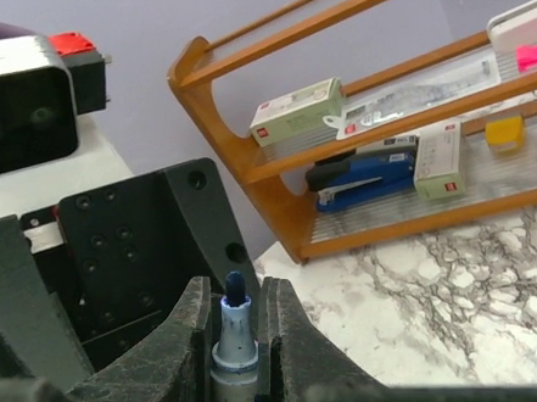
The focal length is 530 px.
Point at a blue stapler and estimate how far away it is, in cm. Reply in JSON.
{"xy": [365, 172], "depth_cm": 70.7}
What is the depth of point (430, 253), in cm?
61.0
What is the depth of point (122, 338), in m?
0.191
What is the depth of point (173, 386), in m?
0.075
